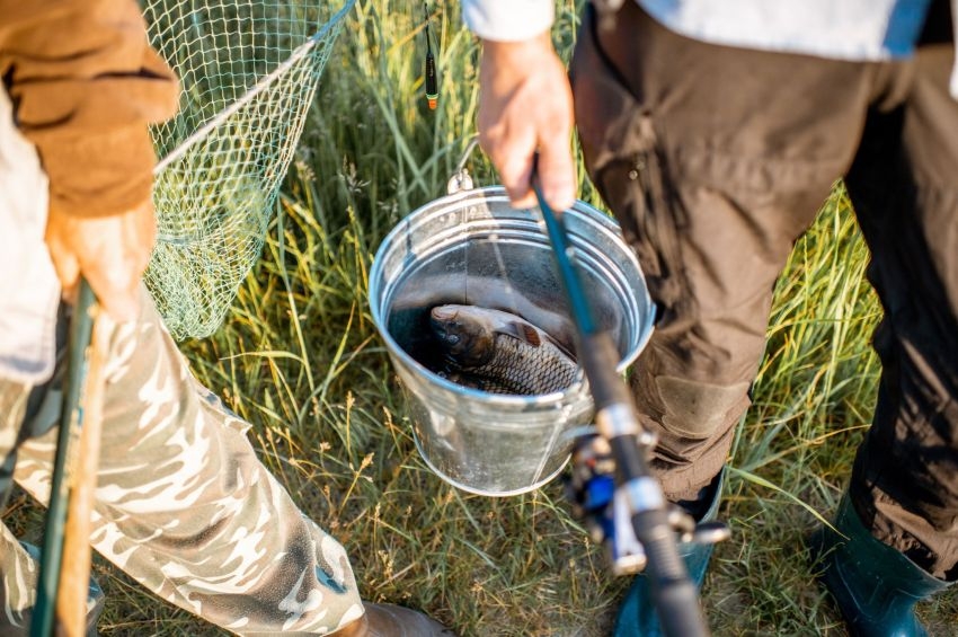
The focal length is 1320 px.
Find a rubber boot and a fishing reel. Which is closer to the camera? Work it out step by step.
Rubber boot: at (870, 578), depth ≈ 153.1 cm
Fishing reel: at (615, 509), depth ≈ 97.6 cm
Comparison: 97.6 < 153.1
Closer: fishing reel
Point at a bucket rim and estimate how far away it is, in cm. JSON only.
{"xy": [471, 392], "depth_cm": 124.5}
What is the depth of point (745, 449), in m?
1.71
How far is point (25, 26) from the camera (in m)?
1.03
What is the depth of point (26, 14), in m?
1.02
